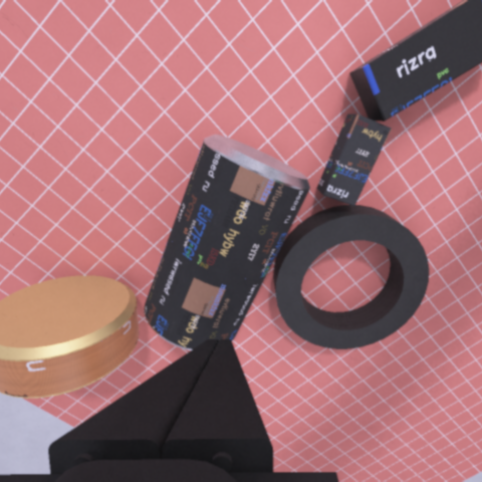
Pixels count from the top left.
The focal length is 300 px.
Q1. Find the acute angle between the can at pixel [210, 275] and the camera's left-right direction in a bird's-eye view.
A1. ~67 degrees

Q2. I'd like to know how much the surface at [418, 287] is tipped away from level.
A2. ~0 degrees

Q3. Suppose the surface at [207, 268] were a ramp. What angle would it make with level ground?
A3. ~10 degrees

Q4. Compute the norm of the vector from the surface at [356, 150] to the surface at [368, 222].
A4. ~4.8 cm

